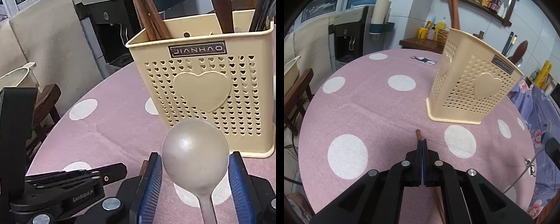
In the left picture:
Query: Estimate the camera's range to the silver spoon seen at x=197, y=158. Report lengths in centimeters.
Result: 12.1
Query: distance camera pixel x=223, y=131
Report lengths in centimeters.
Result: 25.0
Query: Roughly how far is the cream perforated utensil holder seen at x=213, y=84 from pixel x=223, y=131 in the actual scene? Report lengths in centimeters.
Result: 6.4
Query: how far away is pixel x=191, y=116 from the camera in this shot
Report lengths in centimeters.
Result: 26.4
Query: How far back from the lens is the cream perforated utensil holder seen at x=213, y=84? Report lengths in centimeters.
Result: 21.3
